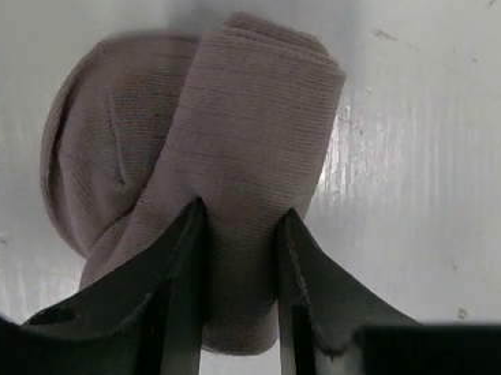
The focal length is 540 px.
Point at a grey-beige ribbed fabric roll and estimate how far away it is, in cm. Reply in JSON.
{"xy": [220, 117], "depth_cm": 13.3}
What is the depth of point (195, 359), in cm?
12.4
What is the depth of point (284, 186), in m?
0.134
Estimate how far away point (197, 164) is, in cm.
13.6
